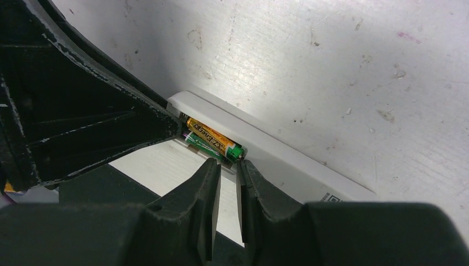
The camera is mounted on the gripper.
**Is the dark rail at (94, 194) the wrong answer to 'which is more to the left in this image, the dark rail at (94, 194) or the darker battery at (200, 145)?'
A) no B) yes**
A)

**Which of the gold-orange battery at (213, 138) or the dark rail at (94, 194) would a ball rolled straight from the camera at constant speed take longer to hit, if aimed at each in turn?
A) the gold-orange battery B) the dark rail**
B)

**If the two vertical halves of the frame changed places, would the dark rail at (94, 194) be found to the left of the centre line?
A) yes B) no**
B)

